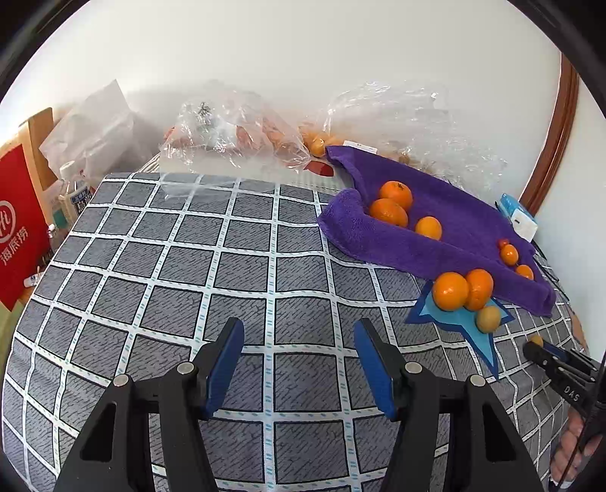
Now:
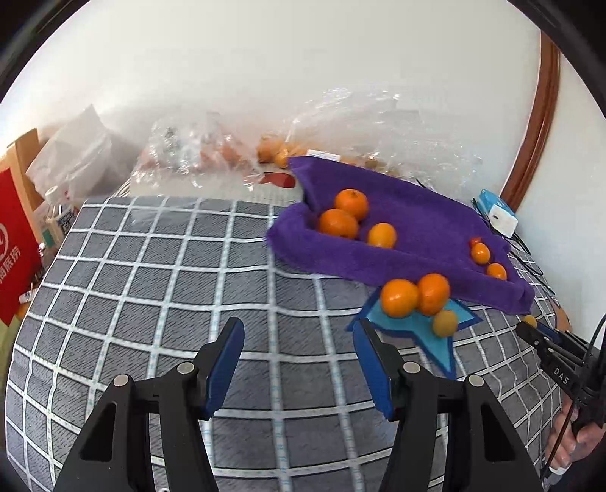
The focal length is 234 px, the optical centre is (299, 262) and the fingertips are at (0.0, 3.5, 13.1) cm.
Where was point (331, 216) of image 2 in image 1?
[382, 205]
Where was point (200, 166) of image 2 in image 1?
[237, 146]
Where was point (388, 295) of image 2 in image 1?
[442, 288]
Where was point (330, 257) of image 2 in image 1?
[382, 247]
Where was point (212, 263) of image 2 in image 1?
[259, 247]
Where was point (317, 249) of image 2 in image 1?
[372, 238]
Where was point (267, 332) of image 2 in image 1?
[331, 324]
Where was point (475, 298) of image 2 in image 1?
[507, 297]
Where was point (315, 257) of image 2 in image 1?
[368, 246]
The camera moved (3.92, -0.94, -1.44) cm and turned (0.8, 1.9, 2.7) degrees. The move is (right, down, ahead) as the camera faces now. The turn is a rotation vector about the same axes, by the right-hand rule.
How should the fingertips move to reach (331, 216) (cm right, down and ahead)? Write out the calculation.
Match in image 1: (382, 205)
Lens distortion: too large to triangulate
Depth ≈ 22.6 cm
Right of the camera = (x − centre x) × depth ÷ focal length = (331 − 299) × 22.6 ÷ 234 = 3.1 cm
Down from the camera = (y − centre y) × depth ÷ focal length = (216 − 262) × 22.6 ÷ 234 = -4.4 cm
Offset = (right, down, depth) − fingertips = (3.1, -4.4, 22.6) − (0.0, 3.5, 13.1) = (3.1, -7.9, 9.5) cm
If I closed now, would that point be between the fingertips? no
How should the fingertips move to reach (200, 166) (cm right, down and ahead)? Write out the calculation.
Match in image 1: (237, 146)
Lens distortion: too large to triangulate
Depth ≈ 26.5 cm
Right of the camera ≈ -12.8 cm
Down from the camera ≈ -12.4 cm
Offset = (right, down, depth) − fingertips = (-12.8, -12.4, 26.5) − (0.0, 3.5, 13.1) = (-12.8, -15.9, 13.4) cm
If I closed now, would that point be between the fingertips? no
